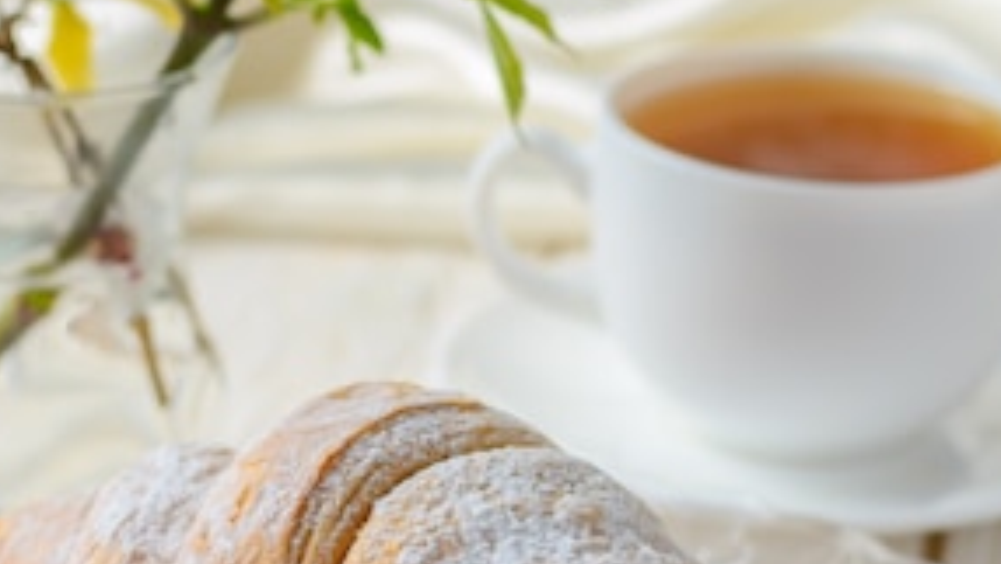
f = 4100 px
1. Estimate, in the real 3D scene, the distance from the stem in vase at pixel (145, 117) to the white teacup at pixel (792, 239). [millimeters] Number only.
126
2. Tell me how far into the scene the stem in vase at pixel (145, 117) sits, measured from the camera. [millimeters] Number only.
749
